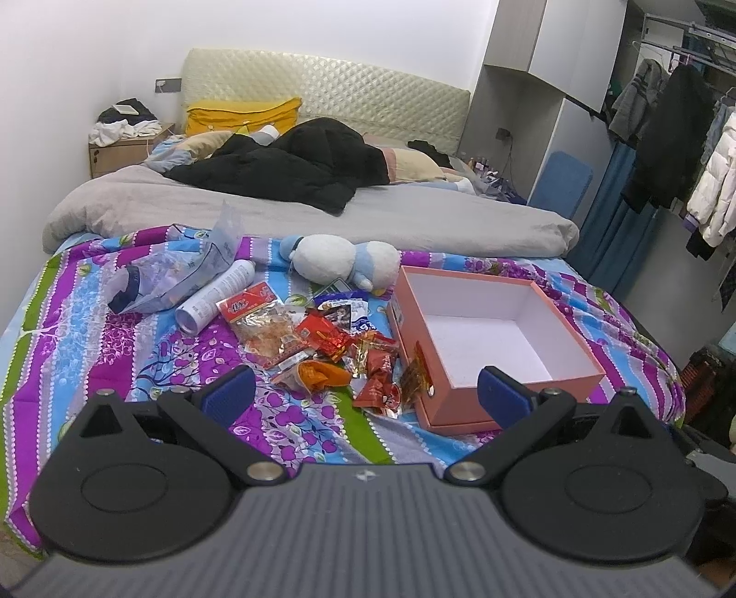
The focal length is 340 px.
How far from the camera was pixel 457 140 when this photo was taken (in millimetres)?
2205

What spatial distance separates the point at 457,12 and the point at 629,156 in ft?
5.348

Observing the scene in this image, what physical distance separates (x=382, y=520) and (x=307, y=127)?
119.8 cm

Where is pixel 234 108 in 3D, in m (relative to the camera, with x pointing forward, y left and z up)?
(1.603, 0.731, 0.991)

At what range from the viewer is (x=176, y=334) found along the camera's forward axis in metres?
0.541

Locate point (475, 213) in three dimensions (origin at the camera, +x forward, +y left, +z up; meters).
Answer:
(1.177, -0.385, 0.274)

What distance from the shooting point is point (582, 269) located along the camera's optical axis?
253.4 cm

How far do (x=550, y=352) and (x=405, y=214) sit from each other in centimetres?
60.8

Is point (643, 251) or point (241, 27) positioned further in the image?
point (643, 251)

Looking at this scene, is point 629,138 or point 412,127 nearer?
point 629,138

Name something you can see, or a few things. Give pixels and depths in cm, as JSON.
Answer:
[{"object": "white plush toy", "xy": [343, 265], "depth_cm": 71.2}, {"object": "patterned bedspread", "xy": [92, 350], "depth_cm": 44.6}, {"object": "grey duvet", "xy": [414, 216], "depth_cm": 104.9}, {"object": "empty pink box", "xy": [485, 341], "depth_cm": 72.7}, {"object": "white spray can", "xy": [216, 297], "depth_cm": 59.6}, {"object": "black jacket", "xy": [295, 166], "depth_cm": 96.0}]

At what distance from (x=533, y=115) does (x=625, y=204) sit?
99.7cm

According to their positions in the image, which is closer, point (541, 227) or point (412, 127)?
point (541, 227)

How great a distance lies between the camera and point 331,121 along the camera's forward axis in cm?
112.4

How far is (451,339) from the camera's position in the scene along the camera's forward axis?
2.331 ft

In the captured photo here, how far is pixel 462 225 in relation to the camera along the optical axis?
1068mm

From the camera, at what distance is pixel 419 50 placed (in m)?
1.842

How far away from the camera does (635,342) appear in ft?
2.593
